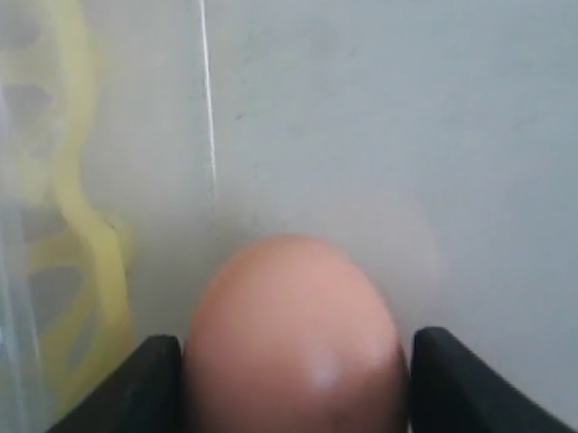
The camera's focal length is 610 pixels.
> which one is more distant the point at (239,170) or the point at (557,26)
The point at (239,170) is more distant.
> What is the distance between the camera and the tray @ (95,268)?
Around 0.132 metres.
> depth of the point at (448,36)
0.112 metres.
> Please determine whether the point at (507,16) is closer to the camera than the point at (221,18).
yep
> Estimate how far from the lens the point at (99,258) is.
Its depth is about 0.130 metres.
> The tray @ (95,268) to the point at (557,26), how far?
Just about 0.101 metres.
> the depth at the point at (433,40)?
0.113 metres, roughly.
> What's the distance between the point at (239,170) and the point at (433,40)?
Roughly 0.050 metres.
